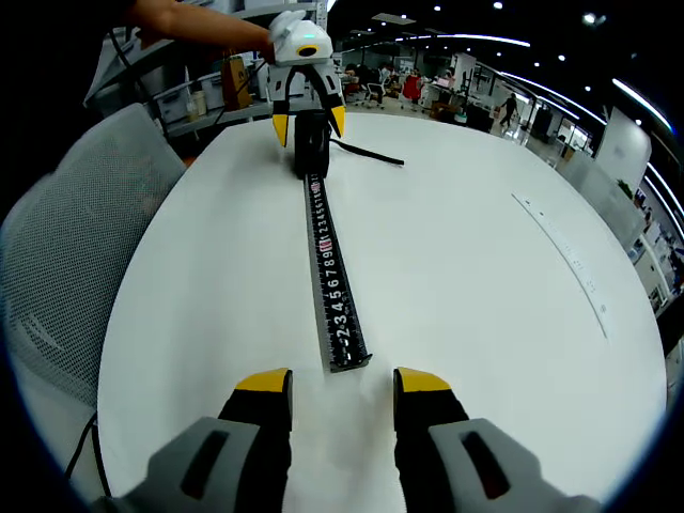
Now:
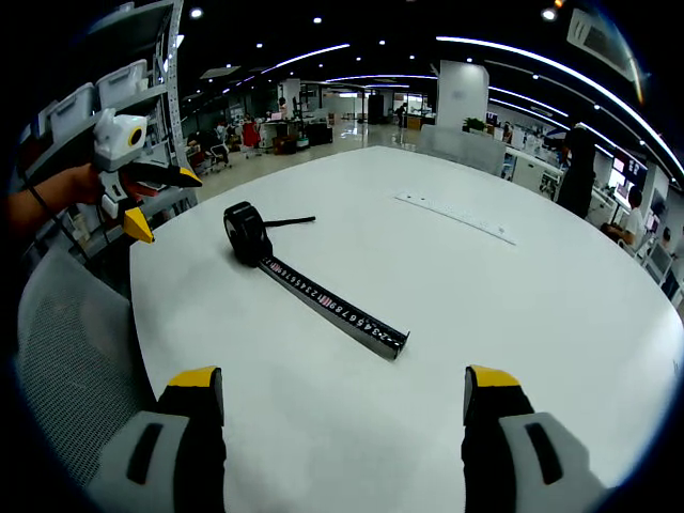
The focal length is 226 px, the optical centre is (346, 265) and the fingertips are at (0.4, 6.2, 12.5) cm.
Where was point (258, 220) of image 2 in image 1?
[325, 127]
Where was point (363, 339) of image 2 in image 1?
[319, 319]
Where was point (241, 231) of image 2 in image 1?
[305, 134]
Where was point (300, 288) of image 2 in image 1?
[317, 217]
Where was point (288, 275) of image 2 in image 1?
[318, 199]
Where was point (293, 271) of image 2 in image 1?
[325, 198]
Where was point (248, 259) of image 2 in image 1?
[298, 168]
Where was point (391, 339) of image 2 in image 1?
[347, 343]
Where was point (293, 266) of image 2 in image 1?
[337, 195]
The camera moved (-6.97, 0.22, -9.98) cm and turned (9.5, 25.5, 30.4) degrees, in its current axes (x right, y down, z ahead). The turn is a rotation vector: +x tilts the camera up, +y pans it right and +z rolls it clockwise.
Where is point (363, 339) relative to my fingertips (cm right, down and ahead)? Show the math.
In image 1: (319, 319)
Lens distortion: small
With the camera's turn undone = (319, 319) rotated by (-9.5, -25.5, -30.4) degrees = (255, 408)
Shift in x = 255 − 363 = -108 px
Pixels from centre = 255 − 346 = -91 px
Depth = (focal length × move right − pixels from centre × move ahead) ÷ shift = (226 × (-6.97) − (-91) × (-9.98)) ÷ (-108) = (-1575.22 − 908.18) ÷ (-108) = -2483.4 ÷ (-108) = 23.0 cm
Right of the camera ≈ 1.9 cm
Down from the camera ≈ 7.9 cm
Offset = (right, down, depth) − fingertips = (1.9, 7.9, 23.0) − (0.4, 6.2, 12.5) = (1.5, 1.7, 10.5) cm
Between the fingers? no
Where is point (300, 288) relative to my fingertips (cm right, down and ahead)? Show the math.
In image 1: (317, 217)
Lens distortion: small
With the camera's turn undone = (317, 217) rotated by (-9.5, -25.5, -30.4) degrees = (191, 303)
Shift in x = 191 − 300 = -109 px
Pixels from centre = 191 − 346 = -155 px
Depth = (focal length × move right − pixels from centre × move ahead) ÷ shift = (226 × (-6.97) − (-155) × (-9.98)) ÷ (-109) = (-1575.22 − 1546.9) ÷ (-109) = -3122.12 ÷ (-109) = 28.6 cm
Right of the camera = (x − centre x) × depth ÷ focal length = (300 − 346) × 28.6 ÷ 226 = -5.8 cm
Down from the camera = (y − centre y) × depth ÷ focal length = (288 − 265) × 28.6 ÷ 226 = 2.9 cm
Offset = (right, down, depth) − fingertips = (-5.8, 2.9, 28.6) − (0.4, 6.2, 12.5) = (-6.2, -3.3, 16.1) cm
Between the fingers? no
